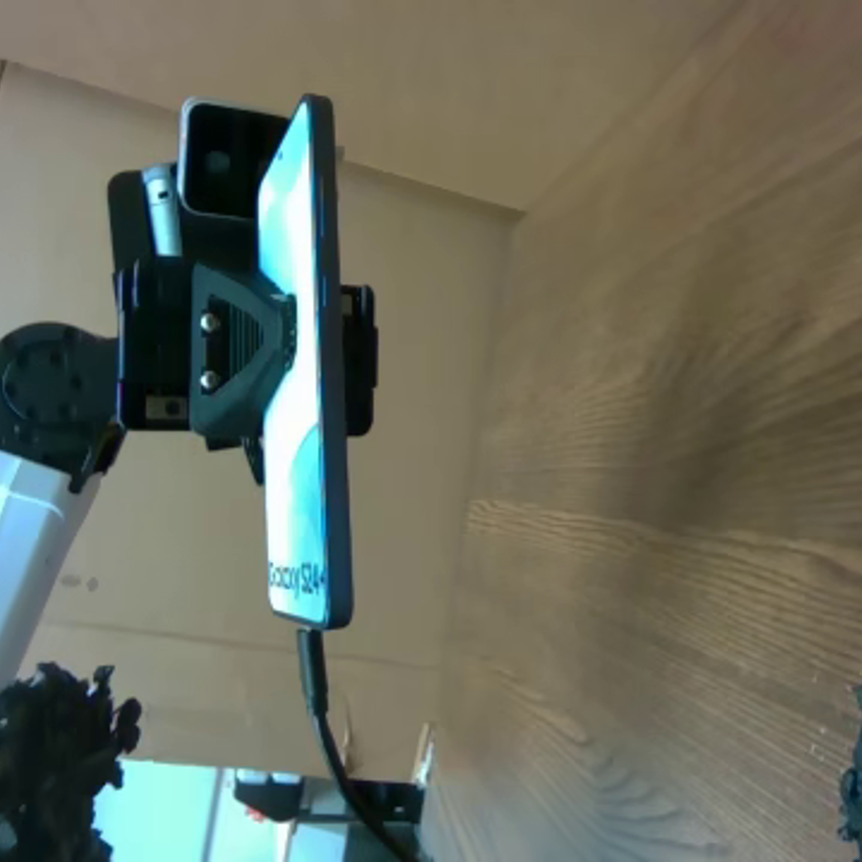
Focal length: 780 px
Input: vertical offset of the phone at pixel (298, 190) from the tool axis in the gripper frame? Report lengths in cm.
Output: up 3.9 cm
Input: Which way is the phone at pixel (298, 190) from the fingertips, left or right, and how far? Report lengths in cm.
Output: left 5.9 cm
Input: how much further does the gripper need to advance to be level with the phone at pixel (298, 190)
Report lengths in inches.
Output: approximately 6.7 in
